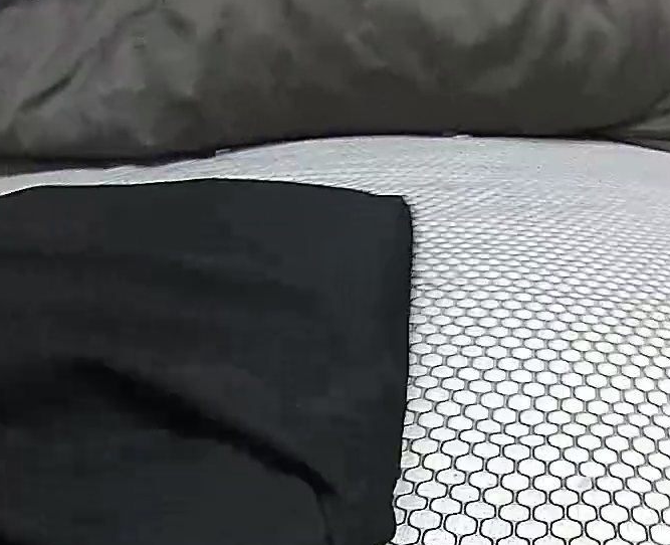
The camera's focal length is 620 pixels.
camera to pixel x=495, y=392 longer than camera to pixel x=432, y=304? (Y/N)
N
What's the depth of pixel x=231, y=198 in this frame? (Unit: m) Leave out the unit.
0.314
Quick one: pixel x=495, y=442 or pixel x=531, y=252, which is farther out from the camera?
pixel x=531, y=252
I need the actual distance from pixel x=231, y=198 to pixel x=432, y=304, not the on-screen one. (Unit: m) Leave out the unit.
0.114
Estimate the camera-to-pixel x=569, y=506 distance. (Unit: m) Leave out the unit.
0.179
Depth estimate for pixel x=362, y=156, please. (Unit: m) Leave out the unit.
0.516
